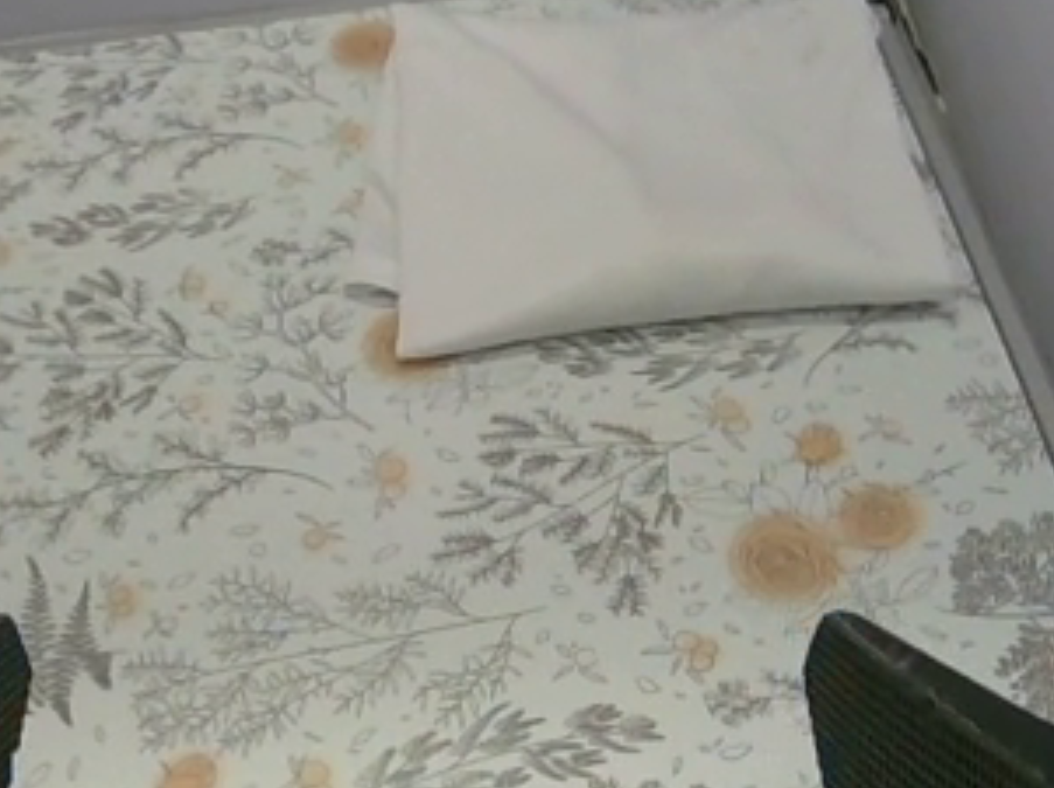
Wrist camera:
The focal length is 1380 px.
Prompt: Could you tell me whether the white cloth at (653, 169) would fit into a gap 20 centimeters wide?
A: No B: Yes
Response: A

